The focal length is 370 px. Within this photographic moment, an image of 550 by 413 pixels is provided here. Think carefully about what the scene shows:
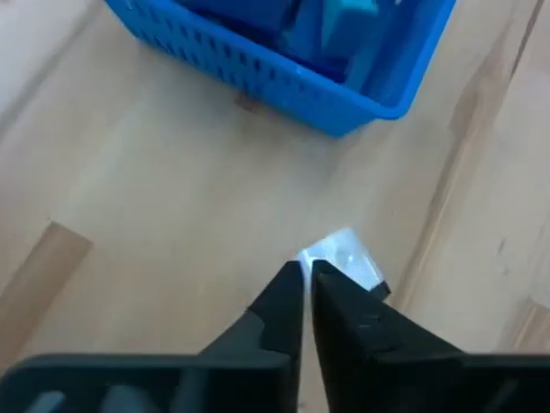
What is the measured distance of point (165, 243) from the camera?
18.3cm

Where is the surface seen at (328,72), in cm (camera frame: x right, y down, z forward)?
(2.7, -6.9, 19.1)

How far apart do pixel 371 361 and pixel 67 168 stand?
0.180 meters

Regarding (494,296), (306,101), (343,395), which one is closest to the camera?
(343,395)

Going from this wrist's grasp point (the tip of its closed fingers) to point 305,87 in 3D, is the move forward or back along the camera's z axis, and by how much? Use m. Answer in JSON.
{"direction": "forward", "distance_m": 0.044}

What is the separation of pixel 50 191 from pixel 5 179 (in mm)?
23

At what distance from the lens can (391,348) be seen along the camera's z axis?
59 millimetres

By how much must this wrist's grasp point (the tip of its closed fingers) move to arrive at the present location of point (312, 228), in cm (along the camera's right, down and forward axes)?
(0.9, -0.9, 8.0)

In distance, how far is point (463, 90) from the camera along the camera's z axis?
0.213 meters

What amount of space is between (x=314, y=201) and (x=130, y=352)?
11.5 centimetres

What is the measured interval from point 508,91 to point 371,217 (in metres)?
0.115

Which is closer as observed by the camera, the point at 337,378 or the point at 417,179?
the point at 337,378

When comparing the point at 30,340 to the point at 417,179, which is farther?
the point at 417,179

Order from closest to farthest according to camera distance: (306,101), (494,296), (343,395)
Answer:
1. (343,395)
2. (306,101)
3. (494,296)

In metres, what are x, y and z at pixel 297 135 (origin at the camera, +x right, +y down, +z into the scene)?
(0.012, -0.037, 0.198)

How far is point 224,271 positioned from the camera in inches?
7.18

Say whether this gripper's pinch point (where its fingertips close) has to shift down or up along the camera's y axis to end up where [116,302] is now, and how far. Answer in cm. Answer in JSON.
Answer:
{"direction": "down", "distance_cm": 2.6}

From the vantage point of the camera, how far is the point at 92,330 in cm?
17.2

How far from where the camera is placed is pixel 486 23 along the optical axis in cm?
22.4

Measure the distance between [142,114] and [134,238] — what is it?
2.54 inches

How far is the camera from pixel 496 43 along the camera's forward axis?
222 millimetres

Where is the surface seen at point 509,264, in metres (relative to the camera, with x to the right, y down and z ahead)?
(0.124, 0.031, 0.195)

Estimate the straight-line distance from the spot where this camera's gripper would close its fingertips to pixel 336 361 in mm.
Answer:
34

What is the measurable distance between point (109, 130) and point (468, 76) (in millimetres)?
202

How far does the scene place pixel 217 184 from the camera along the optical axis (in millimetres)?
190

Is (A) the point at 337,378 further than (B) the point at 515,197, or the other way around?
(B) the point at 515,197

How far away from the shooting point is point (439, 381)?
4.1 centimetres
